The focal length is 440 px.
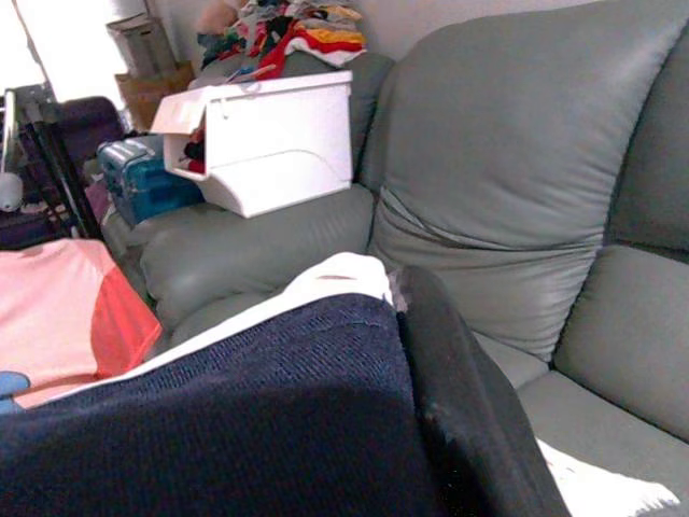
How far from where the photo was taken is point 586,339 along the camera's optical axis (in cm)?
67.5

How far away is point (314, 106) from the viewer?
1.01 m

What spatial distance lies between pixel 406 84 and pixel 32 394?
84.4cm

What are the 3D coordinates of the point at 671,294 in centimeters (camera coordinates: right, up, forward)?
(46.7, -6.0, 60.7)

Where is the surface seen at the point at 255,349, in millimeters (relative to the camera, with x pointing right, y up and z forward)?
(-14, -16, 71)

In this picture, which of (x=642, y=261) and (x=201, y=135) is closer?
(x=642, y=261)

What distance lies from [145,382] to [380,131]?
3.436 ft

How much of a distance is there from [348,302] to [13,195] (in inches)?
20.80

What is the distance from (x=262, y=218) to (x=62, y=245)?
460mm

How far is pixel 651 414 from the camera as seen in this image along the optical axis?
0.58 meters

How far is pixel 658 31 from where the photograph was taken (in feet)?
2.03

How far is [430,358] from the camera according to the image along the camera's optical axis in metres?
0.07

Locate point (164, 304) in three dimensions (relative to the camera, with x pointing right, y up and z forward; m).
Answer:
(-0.361, -0.106, 0.876)

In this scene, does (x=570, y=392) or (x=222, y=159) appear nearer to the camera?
(x=570, y=392)

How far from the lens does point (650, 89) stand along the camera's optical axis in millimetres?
638

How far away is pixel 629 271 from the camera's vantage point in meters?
0.66

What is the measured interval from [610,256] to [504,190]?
0.20 metres

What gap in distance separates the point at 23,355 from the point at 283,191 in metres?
0.64

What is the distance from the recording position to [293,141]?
100.7cm

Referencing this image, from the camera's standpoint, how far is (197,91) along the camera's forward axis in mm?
881
